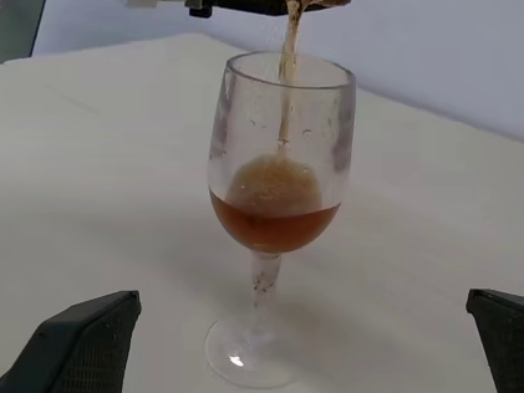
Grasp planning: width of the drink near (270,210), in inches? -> 2.0
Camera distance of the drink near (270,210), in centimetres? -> 23.1
